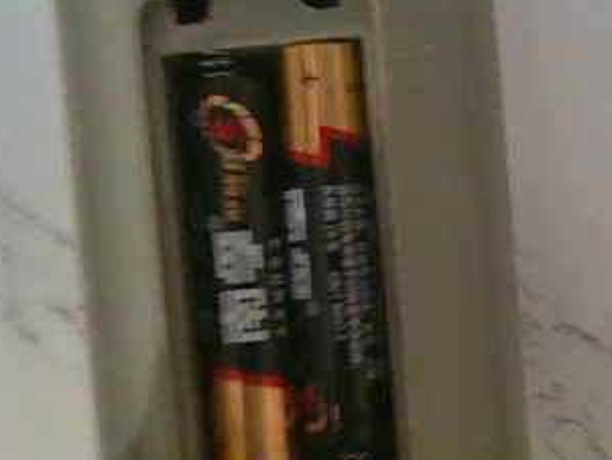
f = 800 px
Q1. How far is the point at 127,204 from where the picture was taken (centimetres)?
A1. approx. 8.5 cm

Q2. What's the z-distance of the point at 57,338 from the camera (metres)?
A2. approx. 0.109 m

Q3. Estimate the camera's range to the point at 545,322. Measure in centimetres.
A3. approx. 9.8 cm

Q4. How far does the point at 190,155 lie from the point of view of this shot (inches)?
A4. approx. 3.4 in

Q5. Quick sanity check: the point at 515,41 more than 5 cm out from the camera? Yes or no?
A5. yes

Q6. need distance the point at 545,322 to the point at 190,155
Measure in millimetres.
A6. approx. 48 mm

